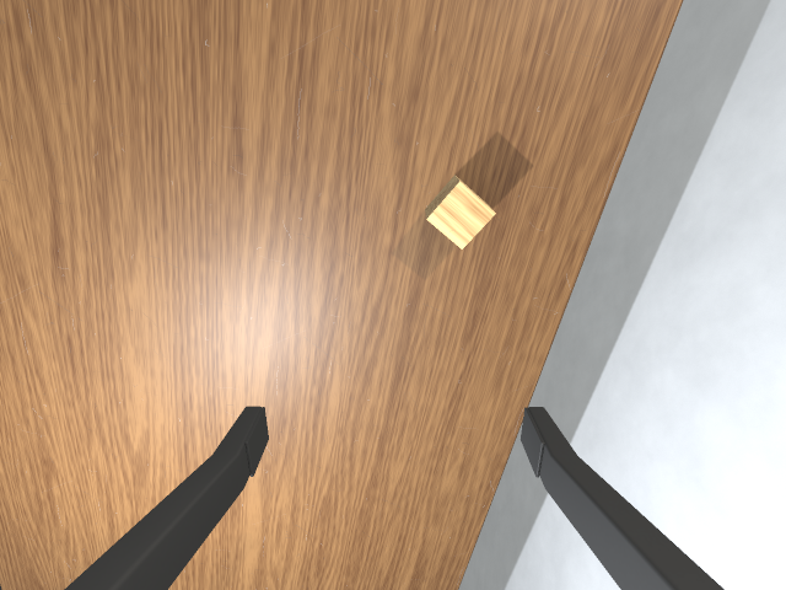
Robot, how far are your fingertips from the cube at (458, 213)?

Something like 170 mm.

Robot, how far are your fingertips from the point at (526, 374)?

Something like 247 mm.

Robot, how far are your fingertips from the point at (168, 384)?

Something like 310 mm.

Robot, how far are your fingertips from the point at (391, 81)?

Something like 224 mm.

